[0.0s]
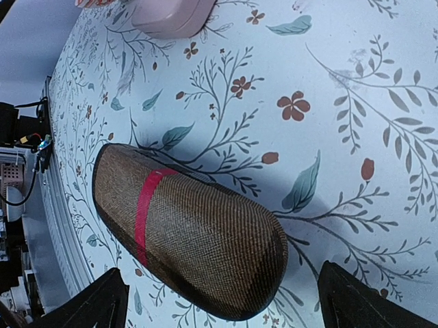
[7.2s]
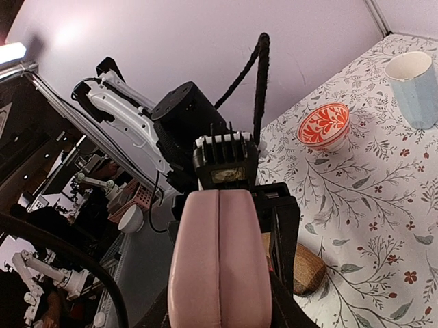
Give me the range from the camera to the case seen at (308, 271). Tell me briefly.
10.1 inches or so.
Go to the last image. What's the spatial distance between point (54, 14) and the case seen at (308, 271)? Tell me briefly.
About 37.2 inches.
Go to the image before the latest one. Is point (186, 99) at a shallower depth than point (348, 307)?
no
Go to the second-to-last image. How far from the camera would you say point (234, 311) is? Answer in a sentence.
It's 3.4 inches away.
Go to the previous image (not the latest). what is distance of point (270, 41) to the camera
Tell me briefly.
Maybe 4.8 inches.
